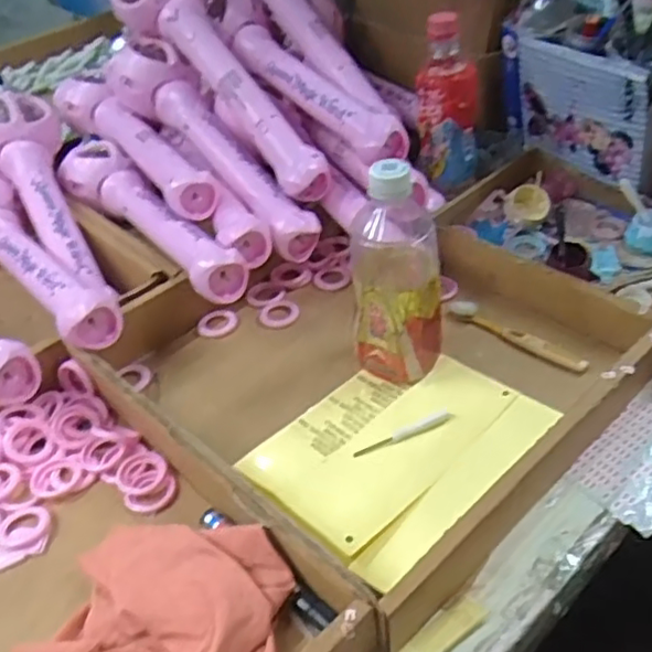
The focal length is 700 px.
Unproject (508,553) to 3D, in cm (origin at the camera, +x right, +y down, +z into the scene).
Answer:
(12.5, 15.6, 47.1)

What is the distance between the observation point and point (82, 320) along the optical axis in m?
0.579

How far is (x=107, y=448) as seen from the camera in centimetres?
56.8

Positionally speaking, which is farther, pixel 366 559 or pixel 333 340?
pixel 333 340

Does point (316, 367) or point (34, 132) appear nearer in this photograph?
point (316, 367)

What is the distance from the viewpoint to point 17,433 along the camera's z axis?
57.4cm

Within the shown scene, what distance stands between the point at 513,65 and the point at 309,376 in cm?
40.9

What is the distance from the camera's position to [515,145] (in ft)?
2.689

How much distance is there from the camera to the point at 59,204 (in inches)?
29.22

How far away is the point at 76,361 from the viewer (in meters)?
0.593

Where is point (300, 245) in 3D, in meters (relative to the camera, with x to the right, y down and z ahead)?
(-0.023, -0.076, 0.676)

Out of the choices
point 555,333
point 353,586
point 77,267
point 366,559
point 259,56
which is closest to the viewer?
point 353,586

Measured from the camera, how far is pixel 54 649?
1.418 ft

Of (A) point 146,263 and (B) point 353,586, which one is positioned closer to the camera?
(B) point 353,586

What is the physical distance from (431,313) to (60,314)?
0.992 feet

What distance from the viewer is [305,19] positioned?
0.785 metres

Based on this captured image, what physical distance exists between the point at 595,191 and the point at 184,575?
1.915ft

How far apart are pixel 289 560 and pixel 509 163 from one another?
1.718 ft

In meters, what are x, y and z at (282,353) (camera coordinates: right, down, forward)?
(-0.039, 0.025, 0.642)

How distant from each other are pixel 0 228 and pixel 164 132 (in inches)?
8.33

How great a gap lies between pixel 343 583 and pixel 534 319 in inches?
12.77

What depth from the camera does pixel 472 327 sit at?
2.092 feet

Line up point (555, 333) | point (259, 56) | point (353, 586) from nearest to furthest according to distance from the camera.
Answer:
point (353, 586) < point (555, 333) < point (259, 56)
